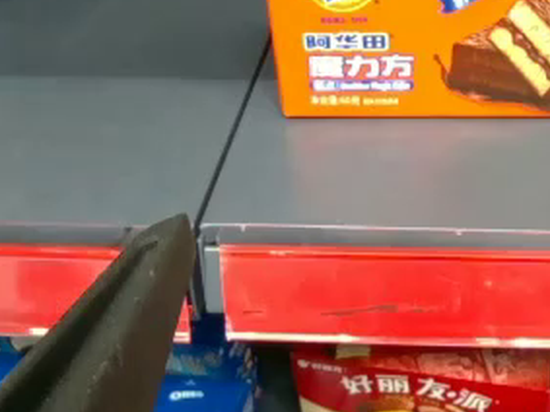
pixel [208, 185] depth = 30.7 cm.
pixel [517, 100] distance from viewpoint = 32.2 cm.
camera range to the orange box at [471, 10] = 29.9 cm.
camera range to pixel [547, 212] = 26.5 cm.
